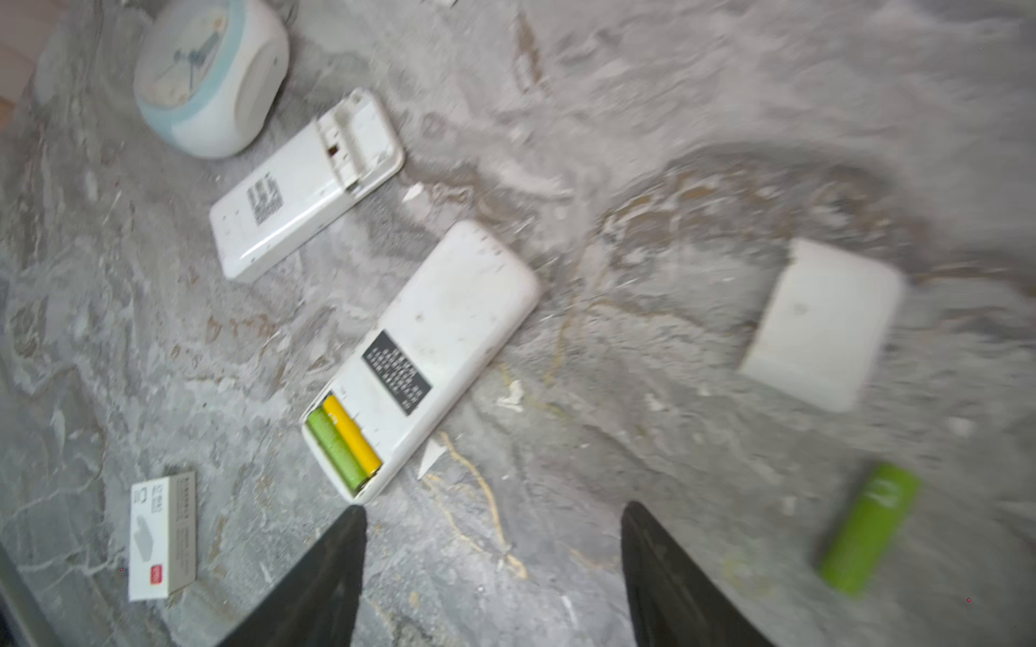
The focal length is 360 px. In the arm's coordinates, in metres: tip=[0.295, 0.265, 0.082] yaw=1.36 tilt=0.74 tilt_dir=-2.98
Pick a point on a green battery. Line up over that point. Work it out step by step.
Green battery: at (886, 497)
Spot straight below the gripper: (538, 472)
Error right in the picture: about 0.116 m
Error up in the picture: about -0.001 m
Picture right, in the arm's axes = (cos(yaw), sin(yaw)) = (cos(1.36), sin(1.36)) = (0.209, 0.978)
Picture up, in the arm's axes = (-sin(yaw), cos(yaw)) = (-0.978, 0.209)
Move = error right * picture right + error up * picture up = 0.116 * (0.209, 0.978) + (-0.001) * (-0.978, 0.209) = (0.025, 0.113) m
Goal = tip + move = (0.295, 0.265) + (0.025, 0.113) = (0.320, 0.378) m
Length of the move = sqrt(0.025^2 + 0.113^2) = 0.116 m
Already lined up (within 0.02 m)? 0.116 >= 0.02, so no
